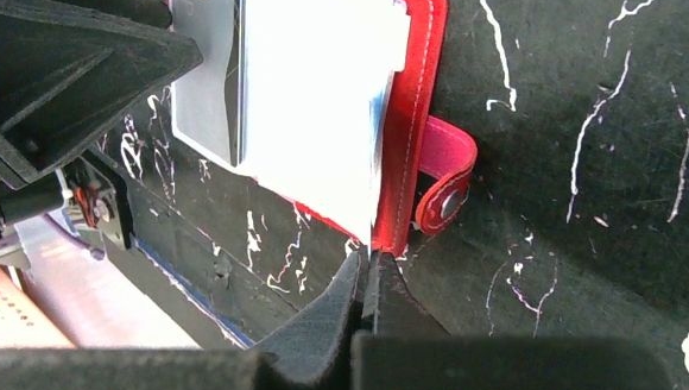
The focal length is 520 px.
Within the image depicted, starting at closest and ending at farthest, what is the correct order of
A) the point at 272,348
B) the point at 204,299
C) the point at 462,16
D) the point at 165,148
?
the point at 272,348 → the point at 462,16 → the point at 165,148 → the point at 204,299

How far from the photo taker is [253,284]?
0.32 meters

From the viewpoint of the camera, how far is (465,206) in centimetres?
18.2

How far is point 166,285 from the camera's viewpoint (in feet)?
1.36

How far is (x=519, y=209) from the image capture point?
16.7 centimetres

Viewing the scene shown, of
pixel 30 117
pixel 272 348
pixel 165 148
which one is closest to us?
pixel 272 348

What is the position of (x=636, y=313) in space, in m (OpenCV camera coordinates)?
(0.090, 0.037, 0.150)

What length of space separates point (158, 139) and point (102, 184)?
11.7 centimetres

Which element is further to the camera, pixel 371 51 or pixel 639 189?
pixel 371 51

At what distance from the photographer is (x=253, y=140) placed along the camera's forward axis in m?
0.23

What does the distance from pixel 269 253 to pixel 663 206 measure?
0.20 meters

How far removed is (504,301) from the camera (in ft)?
0.61

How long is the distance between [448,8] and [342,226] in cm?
9.8

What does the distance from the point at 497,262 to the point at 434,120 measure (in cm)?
5.6

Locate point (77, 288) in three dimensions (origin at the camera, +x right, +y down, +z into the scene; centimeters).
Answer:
(-30.7, 10.8, 62.6)

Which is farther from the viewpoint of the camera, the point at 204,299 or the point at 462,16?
the point at 204,299

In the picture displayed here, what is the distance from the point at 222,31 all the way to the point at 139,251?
262mm

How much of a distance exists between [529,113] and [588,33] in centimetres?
2.9

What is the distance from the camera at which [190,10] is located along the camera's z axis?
9.21 inches

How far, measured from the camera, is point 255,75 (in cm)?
21.8

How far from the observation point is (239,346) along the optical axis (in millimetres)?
359

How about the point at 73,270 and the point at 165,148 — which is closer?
the point at 165,148

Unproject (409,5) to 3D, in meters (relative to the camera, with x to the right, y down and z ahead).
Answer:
(0.021, -0.061, 0.165)
